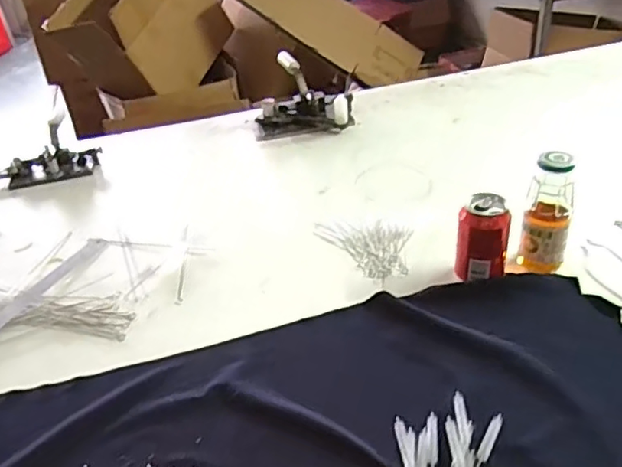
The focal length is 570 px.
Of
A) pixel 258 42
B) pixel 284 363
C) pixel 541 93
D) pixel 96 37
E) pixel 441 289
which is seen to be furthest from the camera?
pixel 258 42

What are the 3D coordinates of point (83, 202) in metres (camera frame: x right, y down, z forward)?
(-0.428, -0.058, 1.066)

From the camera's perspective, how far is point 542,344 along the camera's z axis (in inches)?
26.45

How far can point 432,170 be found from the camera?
1.012 meters

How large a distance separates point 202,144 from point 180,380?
0.612 m

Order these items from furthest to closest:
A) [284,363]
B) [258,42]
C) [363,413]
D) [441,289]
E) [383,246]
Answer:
1. [258,42]
2. [383,246]
3. [441,289]
4. [284,363]
5. [363,413]

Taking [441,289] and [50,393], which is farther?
[441,289]

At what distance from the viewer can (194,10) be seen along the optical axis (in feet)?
6.158

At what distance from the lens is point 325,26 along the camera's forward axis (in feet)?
6.549

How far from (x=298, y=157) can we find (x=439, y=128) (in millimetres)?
284

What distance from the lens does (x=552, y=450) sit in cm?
55.9

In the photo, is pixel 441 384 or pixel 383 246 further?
pixel 383 246

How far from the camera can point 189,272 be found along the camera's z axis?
0.824 metres

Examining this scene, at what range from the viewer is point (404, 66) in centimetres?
208.4

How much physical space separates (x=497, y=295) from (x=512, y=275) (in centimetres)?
4.2

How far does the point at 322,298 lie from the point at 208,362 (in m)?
0.171

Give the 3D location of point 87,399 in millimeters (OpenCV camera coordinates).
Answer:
(-251, 186, 639)

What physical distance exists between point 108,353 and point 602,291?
618 mm

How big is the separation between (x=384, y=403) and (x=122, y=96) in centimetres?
150.8

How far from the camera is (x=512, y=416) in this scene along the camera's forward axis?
23.10 inches

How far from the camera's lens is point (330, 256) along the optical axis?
832mm

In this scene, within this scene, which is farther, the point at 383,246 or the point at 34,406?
the point at 383,246

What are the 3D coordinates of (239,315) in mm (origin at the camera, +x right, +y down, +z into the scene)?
(-93, 106, 741)
